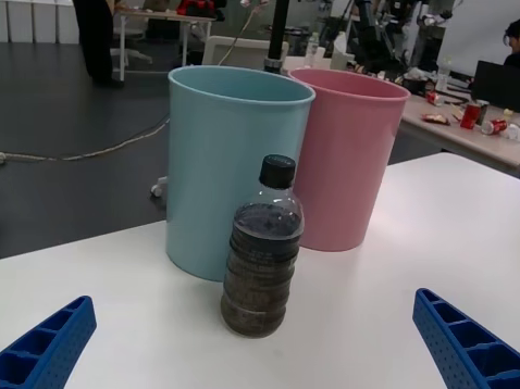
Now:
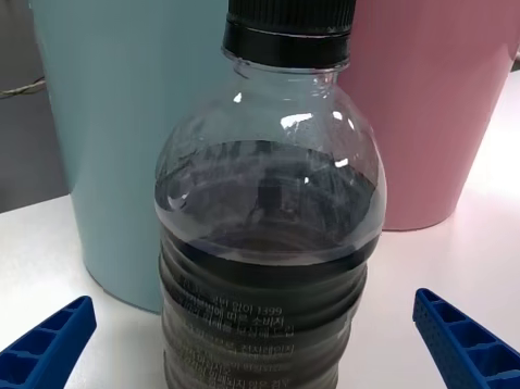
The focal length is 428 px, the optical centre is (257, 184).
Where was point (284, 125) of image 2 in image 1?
[274, 201]
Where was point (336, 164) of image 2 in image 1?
[289, 213]
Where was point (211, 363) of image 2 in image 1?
[247, 274]
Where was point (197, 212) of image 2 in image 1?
[249, 224]
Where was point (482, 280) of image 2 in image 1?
[367, 274]
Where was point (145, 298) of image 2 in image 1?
[204, 271]
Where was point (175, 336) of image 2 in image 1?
[235, 267]
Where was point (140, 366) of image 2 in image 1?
[205, 298]
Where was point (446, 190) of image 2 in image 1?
[355, 229]
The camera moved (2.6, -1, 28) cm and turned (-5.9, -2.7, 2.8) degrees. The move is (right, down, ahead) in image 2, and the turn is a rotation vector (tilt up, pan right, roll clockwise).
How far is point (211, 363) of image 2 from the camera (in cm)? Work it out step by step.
In image 1: (247, 274)
Lens distortion: small
Without the rotation = (247, 274) rotated by (5.9, 2.7, -2.8) degrees = (270, 229)
Parallax in y = 229 − 363 = -134 px
Pixels from centre = 229 − 184 = 45 px
Depth = (focal length × move down − pixels from centre × move ahead) ÷ parallax = (428 × (-1) − 45 × 28) ÷ (-134) = (-428 − 1260) ÷ (-134) = -1688 ÷ (-134) = 12.6 cm
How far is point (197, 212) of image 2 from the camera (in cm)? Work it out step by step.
In image 1: (249, 224)
Lens distortion: small
Without the rotation = (249, 224) rotated by (5.9, 2.7, -2.8) degrees = (270, 180)
Parallax in x = 270 − 197 = 73 px
Pixels from centre = 270 − 257 = 13 px
Depth = (focal length × move right − pixels from centre × move ahead) ÷ parallax = (428 × 2.6 − 13 × 28) ÷ 73 = (1112.8 − 364) ÷ 73 = 748.8 ÷ 73 = 10.3 cm
